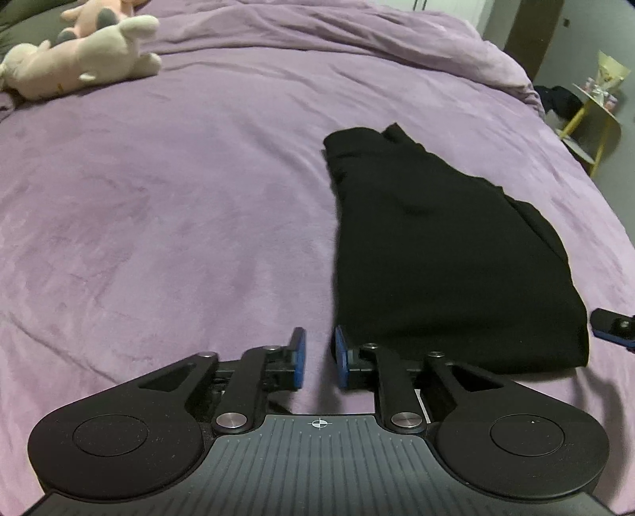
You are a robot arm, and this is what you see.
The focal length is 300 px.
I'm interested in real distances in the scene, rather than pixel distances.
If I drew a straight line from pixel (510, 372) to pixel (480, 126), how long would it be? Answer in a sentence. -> My estimate is 48.8 centimeters.
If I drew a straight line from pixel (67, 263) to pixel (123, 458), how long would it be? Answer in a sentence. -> My estimate is 22.6 centimeters.
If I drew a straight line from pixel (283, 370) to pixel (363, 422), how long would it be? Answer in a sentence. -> My estimate is 4.6 centimeters.
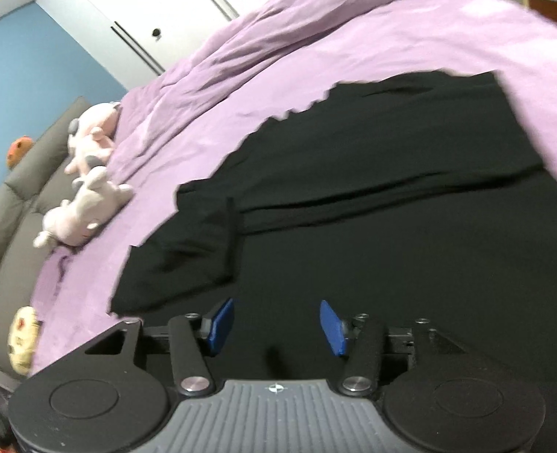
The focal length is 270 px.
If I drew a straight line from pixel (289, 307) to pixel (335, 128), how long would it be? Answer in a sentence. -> My estimate is 19.4 centimeters.
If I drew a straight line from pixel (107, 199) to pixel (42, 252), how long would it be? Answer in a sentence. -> My estimate is 62.0 centimeters.
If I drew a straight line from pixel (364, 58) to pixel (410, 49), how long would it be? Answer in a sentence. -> My estimate is 8.4 centimeters.
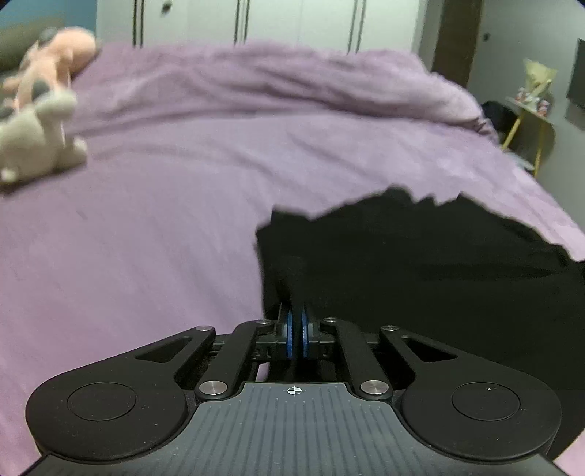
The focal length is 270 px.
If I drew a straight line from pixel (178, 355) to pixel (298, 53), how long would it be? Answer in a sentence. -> My estimate is 87.8 centimeters.
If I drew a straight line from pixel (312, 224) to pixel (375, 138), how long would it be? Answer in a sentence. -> My estimate is 35.3 centimeters.
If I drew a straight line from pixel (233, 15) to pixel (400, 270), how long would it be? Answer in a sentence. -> My estimate is 201.6 centimeters.
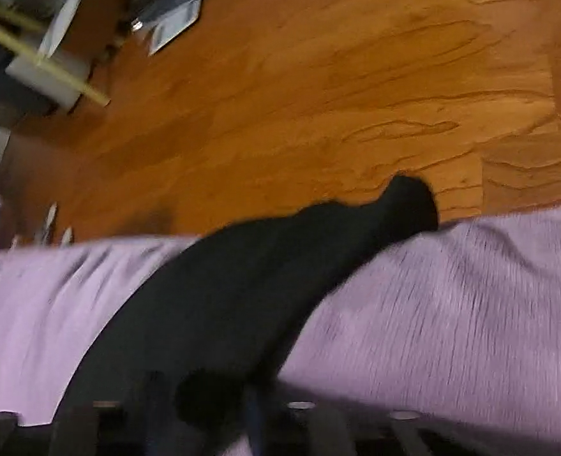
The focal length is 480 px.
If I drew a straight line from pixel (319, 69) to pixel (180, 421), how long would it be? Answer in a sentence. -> My estimate is 90.6 centimeters.
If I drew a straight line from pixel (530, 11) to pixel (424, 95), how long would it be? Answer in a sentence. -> My estimate is 25.1 centimeters.
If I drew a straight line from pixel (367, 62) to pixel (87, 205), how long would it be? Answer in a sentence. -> My estimate is 116.0 centimeters.
